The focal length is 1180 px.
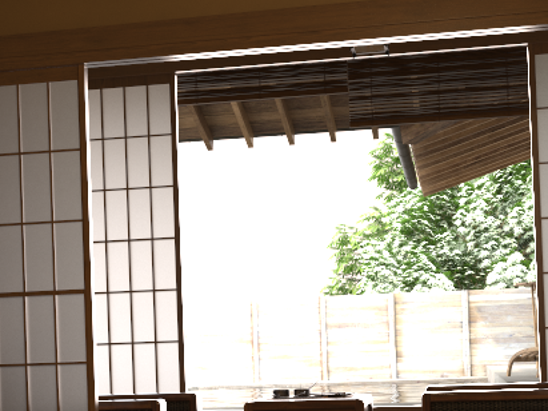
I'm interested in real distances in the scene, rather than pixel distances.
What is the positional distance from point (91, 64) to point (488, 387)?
7.82 ft

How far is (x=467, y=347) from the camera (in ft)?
39.9

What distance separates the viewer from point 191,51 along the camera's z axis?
16.0 ft

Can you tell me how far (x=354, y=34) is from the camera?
478 cm

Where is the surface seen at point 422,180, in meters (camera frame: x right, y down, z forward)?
(1.31, -0.21, 10.60)

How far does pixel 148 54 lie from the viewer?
16.1 feet

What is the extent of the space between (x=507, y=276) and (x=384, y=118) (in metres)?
10.1

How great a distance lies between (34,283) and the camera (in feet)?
30.5

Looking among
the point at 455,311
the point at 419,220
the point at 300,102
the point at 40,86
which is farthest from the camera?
the point at 419,220

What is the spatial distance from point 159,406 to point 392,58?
2.47 meters

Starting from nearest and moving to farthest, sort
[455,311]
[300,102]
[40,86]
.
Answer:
[300,102] → [40,86] → [455,311]

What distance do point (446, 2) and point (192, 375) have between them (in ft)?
27.7

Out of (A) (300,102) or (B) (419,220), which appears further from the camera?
(B) (419,220)

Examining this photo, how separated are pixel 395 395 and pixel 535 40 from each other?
3.43m

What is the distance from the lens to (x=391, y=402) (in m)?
7.87

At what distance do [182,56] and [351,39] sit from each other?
69cm

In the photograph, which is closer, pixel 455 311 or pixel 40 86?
pixel 40 86

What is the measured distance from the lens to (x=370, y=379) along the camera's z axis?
12186mm

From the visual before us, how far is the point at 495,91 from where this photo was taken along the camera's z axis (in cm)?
644

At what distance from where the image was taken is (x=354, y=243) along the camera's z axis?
20.9 m

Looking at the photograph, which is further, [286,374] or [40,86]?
[286,374]

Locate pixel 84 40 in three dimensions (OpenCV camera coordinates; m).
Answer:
(-0.78, -0.67, 4.94)

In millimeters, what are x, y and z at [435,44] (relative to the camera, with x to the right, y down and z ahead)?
(849, -839, 6417)
